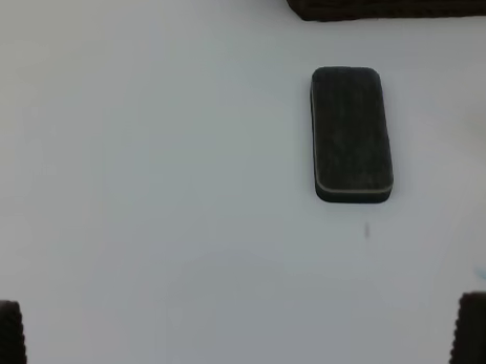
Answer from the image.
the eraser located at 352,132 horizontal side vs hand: right
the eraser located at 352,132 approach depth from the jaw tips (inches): 12.2
